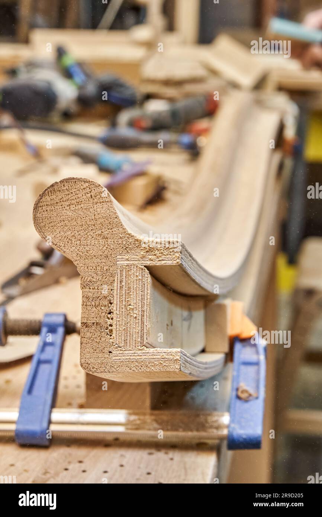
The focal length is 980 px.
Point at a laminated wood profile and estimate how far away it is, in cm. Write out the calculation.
Pixel: (161, 265)
Edge pixels: (85, 370), (261, 107)
Apparent span = √((261 - 85)² + (370 - 107)²) = 316 px
Physical span ≈ 39.4 cm
Depth = focal length × physical span / apparent span = 980 × 39.4 / 316 = 122.2 cm
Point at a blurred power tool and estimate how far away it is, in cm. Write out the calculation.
Pixel: (168, 114)
Edge pixels: (116, 123), (217, 104)
Apparent span = √((217 - 116)² + (123 - 104)²) = 103 px
Physical span ≈ 26.3 cm
Depth = focal length × physical span / apparent span = 980 × 26.3 / 103 = 250.2 cm
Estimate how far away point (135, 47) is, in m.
3.143
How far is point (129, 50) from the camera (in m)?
3.109
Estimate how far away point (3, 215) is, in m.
2.003
